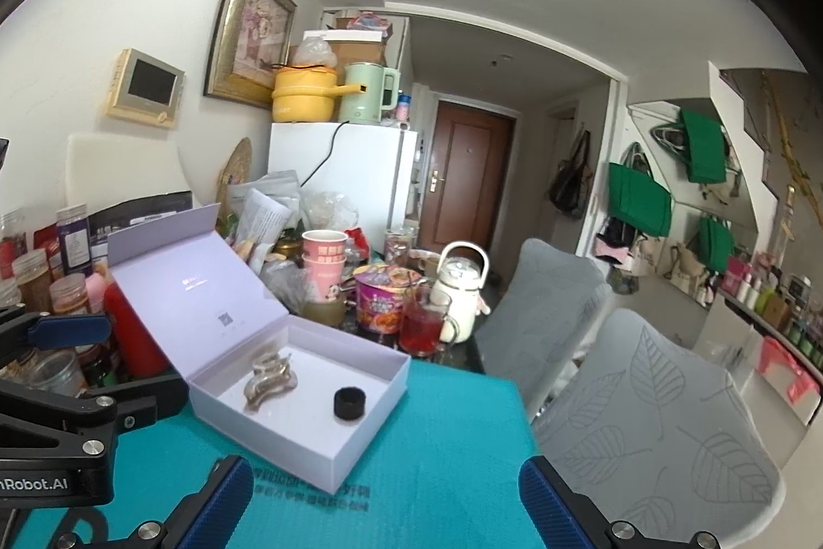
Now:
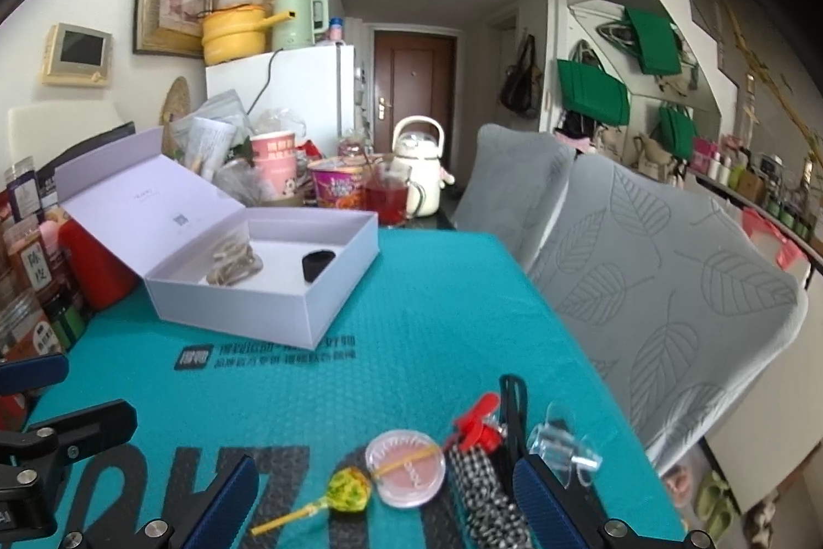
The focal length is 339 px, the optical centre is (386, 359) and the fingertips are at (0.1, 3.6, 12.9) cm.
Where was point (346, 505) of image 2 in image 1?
out of view
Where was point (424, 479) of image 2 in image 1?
out of view
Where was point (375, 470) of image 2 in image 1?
out of view
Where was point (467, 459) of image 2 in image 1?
out of view
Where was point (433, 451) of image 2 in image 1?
out of view
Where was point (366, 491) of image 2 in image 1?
out of view
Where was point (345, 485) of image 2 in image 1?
out of view
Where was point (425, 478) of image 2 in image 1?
out of view
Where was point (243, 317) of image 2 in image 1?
[275, 449]
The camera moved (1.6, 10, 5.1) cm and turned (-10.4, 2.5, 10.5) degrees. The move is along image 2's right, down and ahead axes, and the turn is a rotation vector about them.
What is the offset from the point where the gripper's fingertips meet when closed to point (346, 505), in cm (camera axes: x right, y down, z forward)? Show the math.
In image 1: out of view, so can't triangulate
Depth by eye ~ 18.5 cm
Right of the camera ~ -2.3 cm
Down from the camera ~ 8.6 cm
From the fingertips = (right, down, depth) - fingertips = (-2.3, 8.6, 18.5) - (0.1, 3.6, 12.9) = (-2.4, 5.0, 5.6) cm
Between the fingers? no
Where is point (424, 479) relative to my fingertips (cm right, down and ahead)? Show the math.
In image 1: out of view, so can't triangulate
Depth by eye ~ 20.4 cm
Right of the camera ~ 2.4 cm
Down from the camera ~ 7.6 cm
From the fingertips = (right, down, depth) - fingertips = (2.4, 7.6, 20.4) - (0.1, 3.6, 12.9) = (2.3, 4.0, 7.5) cm
Between the fingers? no
